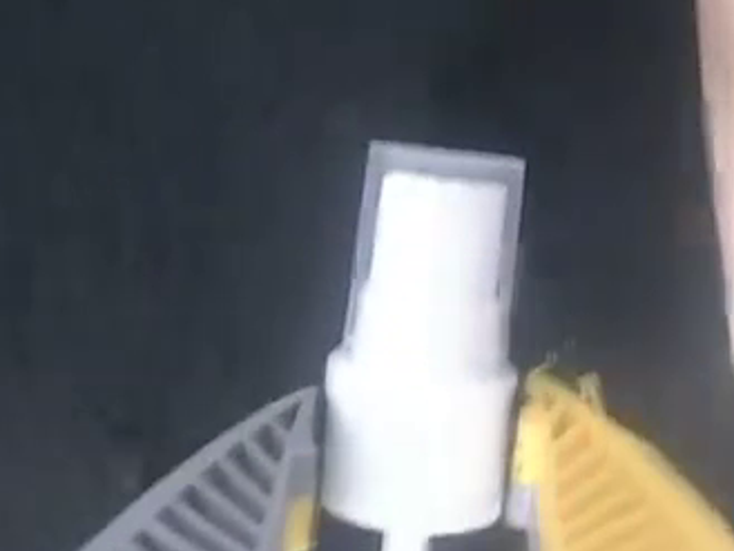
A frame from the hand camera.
Q: What is the depth value of point (284,311)?
[a] 3.0 centimetres
[b] 9.2 centimetres
[c] 16.0 centimetres
[d] 5.3 centimetres
A: [c] 16.0 centimetres
Q: I'd like the distance from the camera to point (728,340).
[a] 1.8 centimetres
[b] 15.5 centimetres
[c] 3.7 centimetres
[d] 7.6 centimetres
A: [b] 15.5 centimetres
Q: Depth estimate for point (697,201), please.
[a] 156.7 centimetres
[b] 32.8 centimetres
[c] 15.0 centimetres
[d] 71.7 centimetres
A: [c] 15.0 centimetres
Q: Estimate the distance from the camera to point (123,456).
[a] 17.2 centimetres
[b] 33.6 centimetres
A: [a] 17.2 centimetres
Q: Distance, point (150,326) to point (697,201)?
[a] 3.7 centimetres
[b] 5.7 centimetres
[c] 13.4 centimetres
[d] 8.8 centimetres
A: [d] 8.8 centimetres
Q: how far away is point (103,257) from the camera in this shot
[a] 5.9 centimetres
[b] 16.5 centimetres
[c] 11.7 centimetres
[d] 8.3 centimetres
A: [b] 16.5 centimetres
Q: Please tell me the depth of point (253,353) as seen from the camera.
[a] 7.6 centimetres
[b] 16.3 centimetres
A: [b] 16.3 centimetres
